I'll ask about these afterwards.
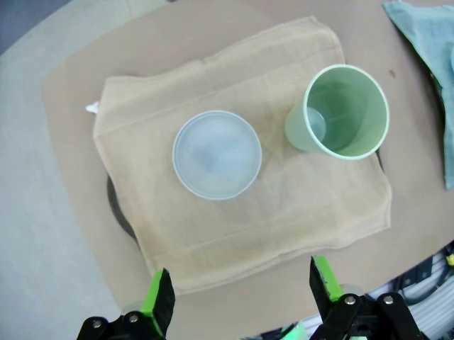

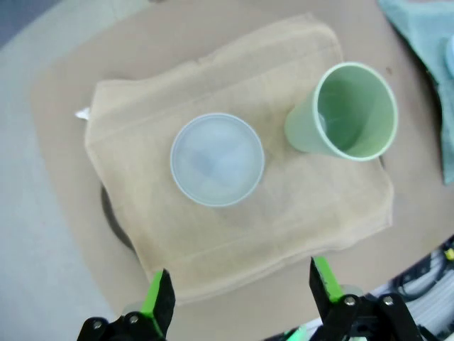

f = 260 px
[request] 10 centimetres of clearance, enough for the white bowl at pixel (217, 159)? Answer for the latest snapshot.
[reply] no
